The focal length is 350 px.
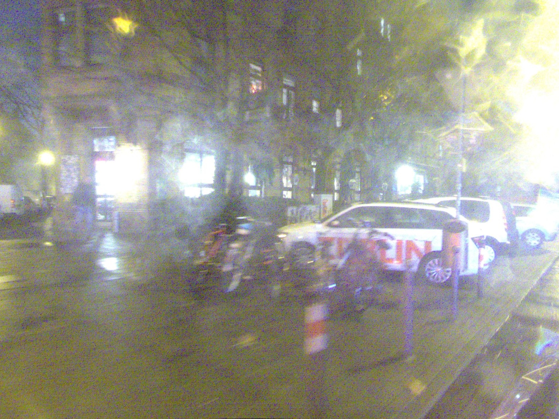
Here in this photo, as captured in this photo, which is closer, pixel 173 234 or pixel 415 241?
pixel 415 241

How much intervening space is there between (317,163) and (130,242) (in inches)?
330

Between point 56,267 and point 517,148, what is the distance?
75.6 meters

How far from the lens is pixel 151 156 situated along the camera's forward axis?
38.8ft

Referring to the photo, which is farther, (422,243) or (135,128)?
(135,128)

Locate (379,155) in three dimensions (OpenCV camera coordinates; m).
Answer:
(6.77, -3.58, 24.21)

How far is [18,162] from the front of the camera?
7284 centimetres

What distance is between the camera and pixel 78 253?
7524 millimetres

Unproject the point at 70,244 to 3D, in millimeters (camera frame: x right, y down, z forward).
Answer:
(-5508, 884, 8778)

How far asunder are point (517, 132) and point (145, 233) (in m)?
71.8

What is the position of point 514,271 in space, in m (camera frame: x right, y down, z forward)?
(5.15, 1.32, 8.04)

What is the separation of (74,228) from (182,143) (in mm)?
4675

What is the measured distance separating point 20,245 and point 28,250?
117cm

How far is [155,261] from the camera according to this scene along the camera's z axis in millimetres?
6867

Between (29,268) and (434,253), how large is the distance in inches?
286

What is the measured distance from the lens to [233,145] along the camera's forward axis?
27.6 feet

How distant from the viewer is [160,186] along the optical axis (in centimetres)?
1194

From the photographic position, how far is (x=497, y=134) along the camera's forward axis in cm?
5336

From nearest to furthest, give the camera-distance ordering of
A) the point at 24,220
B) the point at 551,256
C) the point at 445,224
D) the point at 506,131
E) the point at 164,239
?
the point at 445,224 < the point at 164,239 < the point at 551,256 < the point at 24,220 < the point at 506,131

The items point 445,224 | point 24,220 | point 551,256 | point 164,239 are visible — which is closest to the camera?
point 445,224

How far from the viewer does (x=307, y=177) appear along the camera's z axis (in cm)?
1878

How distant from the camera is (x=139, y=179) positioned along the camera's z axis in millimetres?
11827

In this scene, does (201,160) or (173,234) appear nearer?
(173,234)
